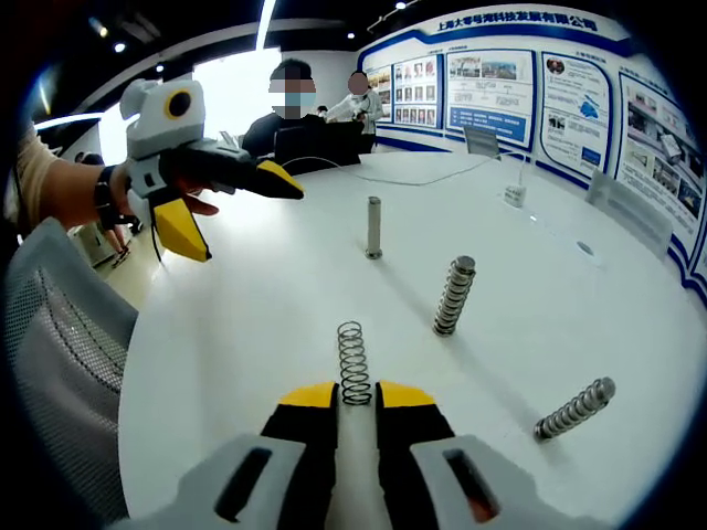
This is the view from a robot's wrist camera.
extra camera distance point <410, 108> compared to the white desk at <255, 320> - 250.0 centimetres
point <370, 142> distance from viewpoint - 199.7 centimetres
farther object (point <213, 441> | point <309, 300>) - point <309, 300>
front-most of point <256, 257>, the loose silver coil spring at <354, 362> - the loose silver coil spring at <354, 362>
point <304, 310> z-depth - 17.0 centimetres
depth at point <220, 264> - 22.3 centimetres
the loose silver coil spring at <354, 362> to the white desk at <255, 320> dist - 8.1 centimetres
